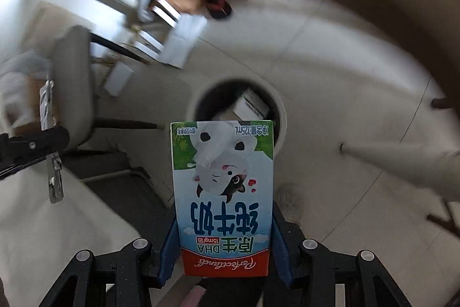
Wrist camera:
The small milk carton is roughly 1.9 inches across.
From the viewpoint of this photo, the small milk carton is 3.7 inches away.
